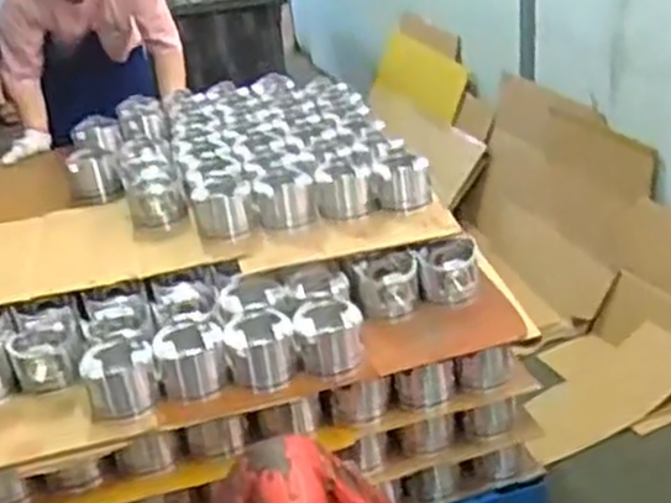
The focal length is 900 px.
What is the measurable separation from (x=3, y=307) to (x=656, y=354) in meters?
1.461

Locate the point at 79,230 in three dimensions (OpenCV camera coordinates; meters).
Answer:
(-0.511, -0.042, 1.827)

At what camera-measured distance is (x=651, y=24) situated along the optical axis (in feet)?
6.974

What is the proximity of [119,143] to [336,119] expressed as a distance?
1.600 ft

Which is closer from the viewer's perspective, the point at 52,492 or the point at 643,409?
the point at 52,492

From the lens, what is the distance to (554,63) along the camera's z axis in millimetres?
2566

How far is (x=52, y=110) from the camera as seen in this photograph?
238.2 cm

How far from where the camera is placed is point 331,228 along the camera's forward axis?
1.701 metres

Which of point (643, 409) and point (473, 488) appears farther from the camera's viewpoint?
point (643, 409)

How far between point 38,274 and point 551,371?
127.1 cm

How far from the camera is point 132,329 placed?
4.950ft

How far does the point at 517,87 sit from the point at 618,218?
1.931ft

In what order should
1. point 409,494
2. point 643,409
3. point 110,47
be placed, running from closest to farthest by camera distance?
1. point 409,494
2. point 643,409
3. point 110,47

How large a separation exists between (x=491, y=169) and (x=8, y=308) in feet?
5.437

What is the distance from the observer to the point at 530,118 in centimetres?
263.5

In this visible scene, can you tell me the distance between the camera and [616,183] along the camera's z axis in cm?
232.6

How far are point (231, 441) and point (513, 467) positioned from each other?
54.3 cm

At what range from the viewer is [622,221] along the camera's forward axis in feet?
7.551

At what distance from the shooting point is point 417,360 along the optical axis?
152.3cm

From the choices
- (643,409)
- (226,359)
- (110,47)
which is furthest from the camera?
(110,47)

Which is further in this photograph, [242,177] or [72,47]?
[72,47]

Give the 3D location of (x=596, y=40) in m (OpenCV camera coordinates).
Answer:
(0.685, -0.555, 2.344)

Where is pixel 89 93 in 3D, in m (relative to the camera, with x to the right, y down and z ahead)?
(-0.652, -0.420, 2.411)
